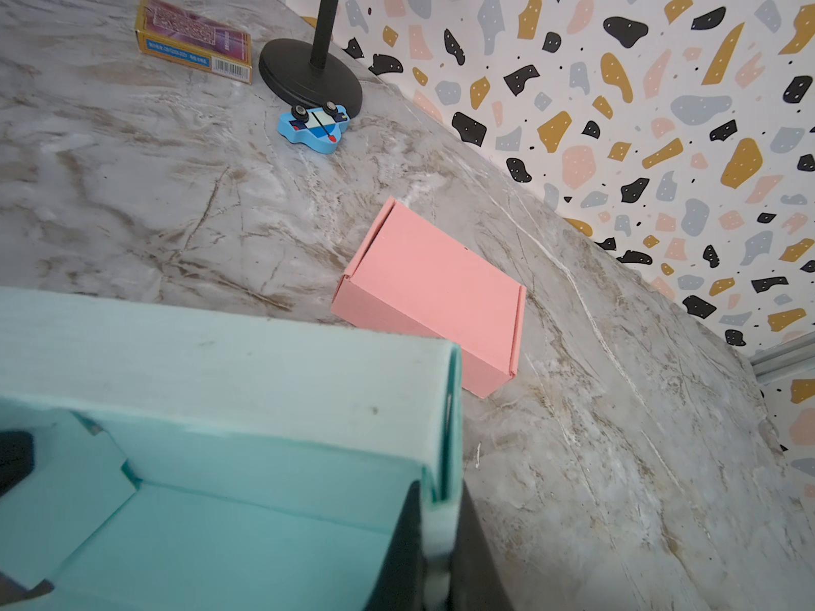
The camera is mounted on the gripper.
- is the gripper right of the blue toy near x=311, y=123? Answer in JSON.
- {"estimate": true}
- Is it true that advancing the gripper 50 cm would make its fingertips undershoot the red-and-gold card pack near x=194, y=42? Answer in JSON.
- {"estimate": false}
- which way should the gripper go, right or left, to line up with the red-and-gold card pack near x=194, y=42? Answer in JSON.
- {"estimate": "left"}
